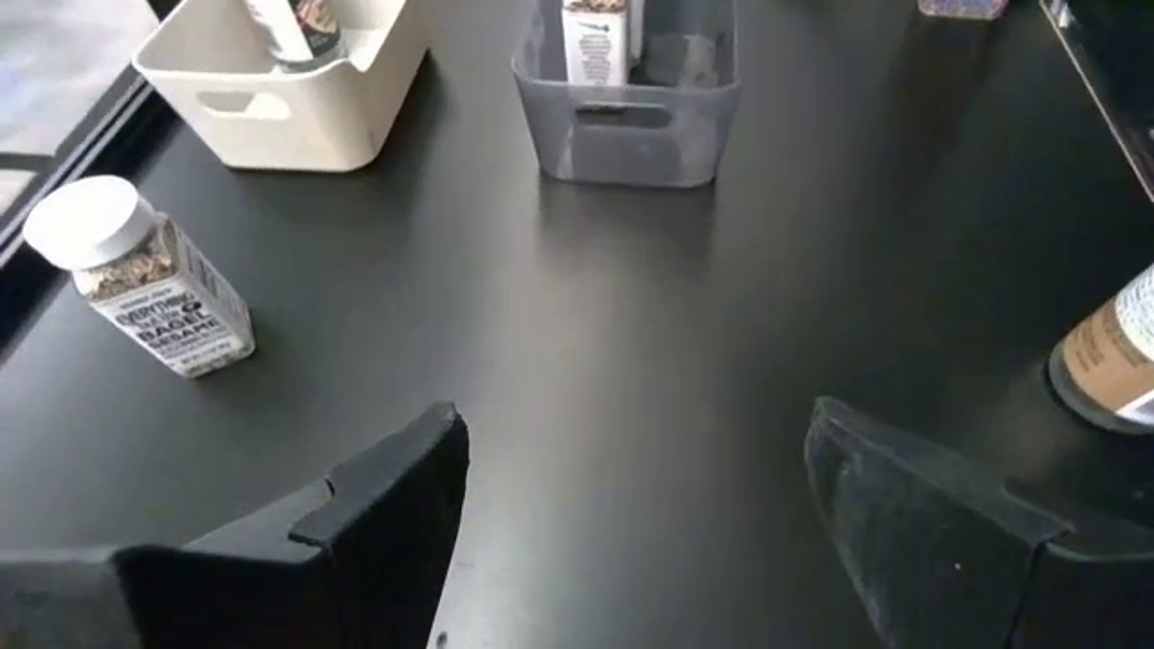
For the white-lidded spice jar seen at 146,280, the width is two inches.
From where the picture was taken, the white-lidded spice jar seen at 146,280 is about eleven inches away.
